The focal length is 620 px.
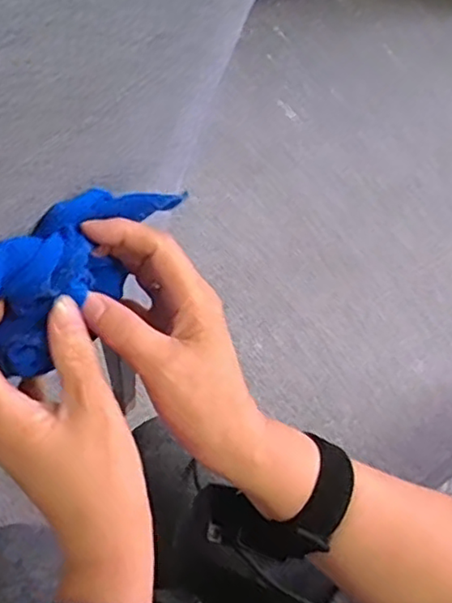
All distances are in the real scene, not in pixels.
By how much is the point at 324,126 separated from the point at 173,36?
1.250 meters

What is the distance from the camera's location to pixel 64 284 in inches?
11.88

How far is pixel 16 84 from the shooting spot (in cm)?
19.8

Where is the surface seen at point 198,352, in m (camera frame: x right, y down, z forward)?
(-0.014, 0.025, 0.314)

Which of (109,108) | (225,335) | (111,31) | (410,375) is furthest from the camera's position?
(410,375)

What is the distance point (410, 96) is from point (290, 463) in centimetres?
139.0

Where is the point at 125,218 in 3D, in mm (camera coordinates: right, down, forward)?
(-54, -45, 328)

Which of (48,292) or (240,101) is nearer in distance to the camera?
(48,292)

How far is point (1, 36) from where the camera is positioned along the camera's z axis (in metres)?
0.179

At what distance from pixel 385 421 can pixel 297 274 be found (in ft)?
1.044

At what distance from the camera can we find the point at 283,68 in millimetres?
1492

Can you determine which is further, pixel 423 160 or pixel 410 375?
pixel 423 160

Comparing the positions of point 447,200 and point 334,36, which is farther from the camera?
point 334,36

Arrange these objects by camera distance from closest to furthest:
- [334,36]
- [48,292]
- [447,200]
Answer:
[48,292], [447,200], [334,36]

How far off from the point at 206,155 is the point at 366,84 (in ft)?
1.563

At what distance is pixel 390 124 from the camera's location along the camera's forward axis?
147.1 cm

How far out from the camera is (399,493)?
36.0 cm

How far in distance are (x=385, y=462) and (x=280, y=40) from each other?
3.416 ft

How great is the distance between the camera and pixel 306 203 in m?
1.347

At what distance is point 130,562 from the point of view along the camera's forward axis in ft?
0.953

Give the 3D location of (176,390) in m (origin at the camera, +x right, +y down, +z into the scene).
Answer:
(-0.024, 0.043, 0.309)

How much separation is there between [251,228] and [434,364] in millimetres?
434

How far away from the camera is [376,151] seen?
1434 mm
